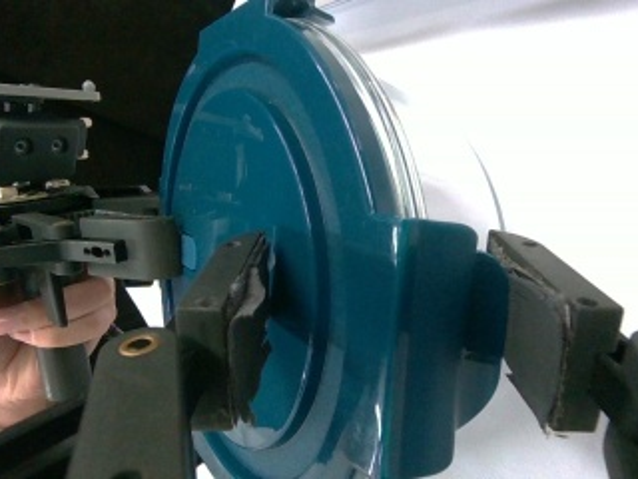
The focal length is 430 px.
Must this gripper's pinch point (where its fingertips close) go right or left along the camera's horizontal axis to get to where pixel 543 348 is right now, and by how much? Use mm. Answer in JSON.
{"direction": "right", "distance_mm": 24}

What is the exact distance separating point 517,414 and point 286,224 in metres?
0.099

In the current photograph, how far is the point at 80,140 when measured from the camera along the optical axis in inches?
9.20

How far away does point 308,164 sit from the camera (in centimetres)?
9.3

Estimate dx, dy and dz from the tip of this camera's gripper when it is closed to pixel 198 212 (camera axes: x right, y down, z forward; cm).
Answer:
(-6.0, -1.7, 5.6)

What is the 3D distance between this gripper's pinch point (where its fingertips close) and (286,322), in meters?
0.028

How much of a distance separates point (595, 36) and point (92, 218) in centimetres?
19.5

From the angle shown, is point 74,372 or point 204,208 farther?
point 74,372

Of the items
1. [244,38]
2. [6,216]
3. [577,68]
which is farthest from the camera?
[6,216]

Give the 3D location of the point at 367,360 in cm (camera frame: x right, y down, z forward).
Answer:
(0.9, 2.2, 8.0)

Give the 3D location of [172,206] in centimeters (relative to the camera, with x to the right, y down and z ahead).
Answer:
(-6.3, -1.4, 19.1)

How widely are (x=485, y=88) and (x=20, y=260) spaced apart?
19.6cm

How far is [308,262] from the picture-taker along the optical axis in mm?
92

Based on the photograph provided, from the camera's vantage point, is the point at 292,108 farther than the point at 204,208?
No

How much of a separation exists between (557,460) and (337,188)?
0.352ft

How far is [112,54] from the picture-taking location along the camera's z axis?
1.088m

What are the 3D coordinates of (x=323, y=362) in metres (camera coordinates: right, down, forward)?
(0.001, 0.026, 0.092)

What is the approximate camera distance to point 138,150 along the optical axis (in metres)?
1.188

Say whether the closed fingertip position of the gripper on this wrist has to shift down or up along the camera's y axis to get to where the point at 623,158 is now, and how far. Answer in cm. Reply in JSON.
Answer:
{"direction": "up", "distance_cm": 3.2}

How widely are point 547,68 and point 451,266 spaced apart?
0.125 meters

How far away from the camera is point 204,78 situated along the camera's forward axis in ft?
0.507

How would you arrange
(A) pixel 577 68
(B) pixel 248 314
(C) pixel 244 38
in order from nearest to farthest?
(B) pixel 248 314
(C) pixel 244 38
(A) pixel 577 68

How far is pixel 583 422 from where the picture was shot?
0.069 metres

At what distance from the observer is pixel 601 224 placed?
5.16 inches

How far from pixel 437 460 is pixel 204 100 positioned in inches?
5.45

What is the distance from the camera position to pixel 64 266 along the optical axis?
174 mm
